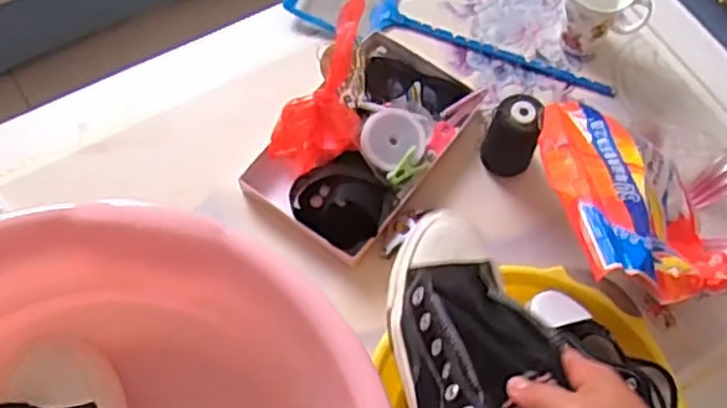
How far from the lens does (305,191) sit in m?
0.899

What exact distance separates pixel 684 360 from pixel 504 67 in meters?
0.444

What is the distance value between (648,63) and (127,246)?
805 mm

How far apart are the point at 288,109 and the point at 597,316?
1.385ft

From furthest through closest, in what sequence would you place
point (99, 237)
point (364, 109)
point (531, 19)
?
point (531, 19), point (364, 109), point (99, 237)

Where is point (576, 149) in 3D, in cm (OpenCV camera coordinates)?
(23.0, -5.9, 79.6)

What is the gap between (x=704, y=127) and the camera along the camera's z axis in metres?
0.967

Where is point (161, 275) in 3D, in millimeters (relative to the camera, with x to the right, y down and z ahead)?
(-137, 49, 503)

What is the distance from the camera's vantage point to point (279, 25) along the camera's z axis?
1.032m

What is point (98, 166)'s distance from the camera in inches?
36.36

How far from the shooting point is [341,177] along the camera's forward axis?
35.71 inches

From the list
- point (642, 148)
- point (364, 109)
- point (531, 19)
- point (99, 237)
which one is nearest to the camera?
point (99, 237)

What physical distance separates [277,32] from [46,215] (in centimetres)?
61.6

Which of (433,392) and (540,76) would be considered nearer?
(433,392)

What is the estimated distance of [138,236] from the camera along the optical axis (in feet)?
1.599

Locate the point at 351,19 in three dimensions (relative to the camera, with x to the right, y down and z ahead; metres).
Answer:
(-0.014, -0.214, 0.854)

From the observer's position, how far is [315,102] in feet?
2.903

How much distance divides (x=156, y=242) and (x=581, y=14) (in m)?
0.696

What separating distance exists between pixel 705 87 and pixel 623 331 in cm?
45.6

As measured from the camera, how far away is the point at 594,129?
0.820 m

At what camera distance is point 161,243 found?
489 mm

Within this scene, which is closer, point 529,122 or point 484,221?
point 529,122

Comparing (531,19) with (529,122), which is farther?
(531,19)
